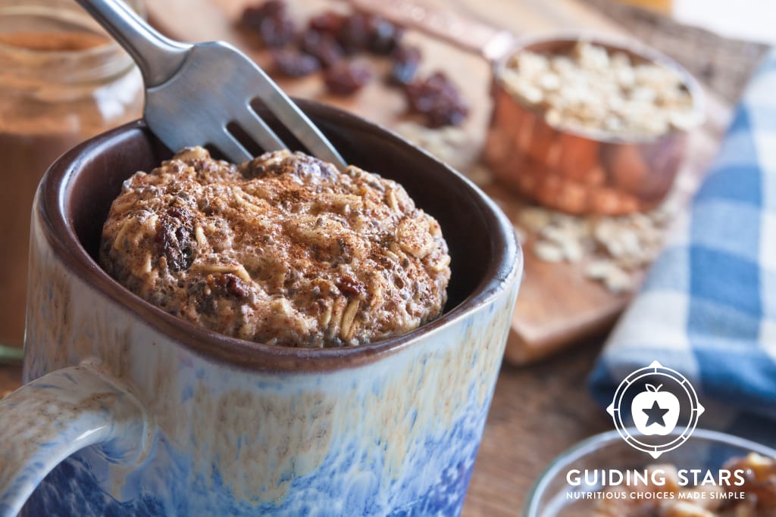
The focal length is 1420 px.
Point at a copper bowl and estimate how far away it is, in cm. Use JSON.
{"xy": [580, 151], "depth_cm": 44.7}
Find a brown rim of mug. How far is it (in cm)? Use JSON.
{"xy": [233, 346], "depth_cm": 23.3}
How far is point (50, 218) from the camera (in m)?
0.244
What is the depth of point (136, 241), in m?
0.246
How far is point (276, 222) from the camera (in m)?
0.254
